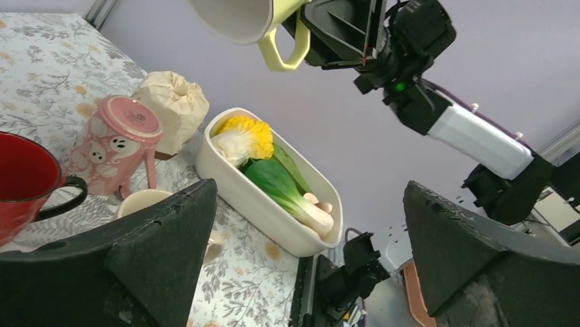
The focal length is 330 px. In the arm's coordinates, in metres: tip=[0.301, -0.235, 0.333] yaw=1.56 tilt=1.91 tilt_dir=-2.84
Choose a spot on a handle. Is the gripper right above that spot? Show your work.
Handle: pixel (75, 182)
Going straight down, the gripper lands: below the image
Gap right in the image: about -0.123 m
Gap up in the image: about 0.176 m
Image right, in the arm's axes = (cos(yaw), sin(yaw)) = (cos(1.56), sin(1.56)) = (0.011, 1.000)
Image up, in the arm's axes = (-sin(yaw), cos(yaw)) = (-1.000, 0.011)
Move = gap right * image right + gap up * image up = -0.123 * (0.011, 1.000) + 0.176 * (-1.000, 0.011) = (-0.177, -0.121) m
Target = tip + move = (0.301, -0.235) + (-0.177, -0.121) = (0.124, -0.356) m
Distance to move = sqrt((-0.177)^2 + (-0.121)^2) = 0.214 m
Lined up (within 0.02 m)? 0.214 >= 0.02, so no
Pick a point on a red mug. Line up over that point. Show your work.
Red mug: pixel (23, 176)
Going straight down, the gripper lands: below the image
Gap right in the image: about -0.166 m
Gap up in the image: about 0.170 m
Image right, in the arm's axes = (cos(yaw), sin(yaw)) = (cos(1.56), sin(1.56)) = (0.011, 1.000)
Image up, in the arm's axes = (-sin(yaw), cos(yaw)) = (-1.000, 0.011)
Move = gap right * image right + gap up * image up = -0.166 * (0.011, 1.000) + 0.170 * (-1.000, 0.011) = (-0.172, -0.164) m
Target = tip + move = (0.301, -0.235) + (-0.172, -0.164) = (0.129, -0.399) m
Distance to move = sqrt((-0.172)^2 + (-0.164)^2) = 0.238 m
Lined up already (within 0.02 m)? 0.238 >= 0.02, so no
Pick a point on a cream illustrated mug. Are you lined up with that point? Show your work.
Cream illustrated mug: pixel (134, 200)
Going straight down, the gripper lands: below the image
Gap right in the image: about -0.063 m
Gap up in the image: about 0.139 m
Image right, in the arm's axes = (cos(yaw), sin(yaw)) = (cos(1.56), sin(1.56)) = (0.011, 1.000)
Image up, in the arm's axes = (-sin(yaw), cos(yaw)) = (-1.000, 0.011)
Move = gap right * image right + gap up * image up = -0.063 * (0.011, 1.000) + 0.139 * (-1.000, 0.011) = (-0.140, -0.061) m
Target = tip + move = (0.301, -0.235) + (-0.140, -0.061) = (0.161, -0.296) m
Distance to move = sqrt((-0.140)^2 + (-0.061)^2) = 0.153 m
Lined up (within 0.02 m)? 0.153 >= 0.02, so no
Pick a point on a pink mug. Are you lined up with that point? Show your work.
Pink mug: pixel (119, 137)
Going straight down, the gripper lands: below the image
Gap right in the image: about -0.128 m
Gap up in the image: about 0.248 m
Image right, in the arm's axes = (cos(yaw), sin(yaw)) = (cos(1.56), sin(1.56)) = (0.011, 1.000)
Image up, in the arm's axes = (-sin(yaw), cos(yaw)) = (-1.000, 0.011)
Move = gap right * image right + gap up * image up = -0.128 * (0.011, 1.000) + 0.248 * (-1.000, 0.011) = (-0.249, -0.125) m
Target = tip + move = (0.301, -0.235) + (-0.249, -0.125) = (0.052, -0.360) m
Distance to move = sqrt((-0.249)^2 + (-0.125)^2) = 0.279 m
Lined up (within 0.02 m)? 0.279 >= 0.02, so no
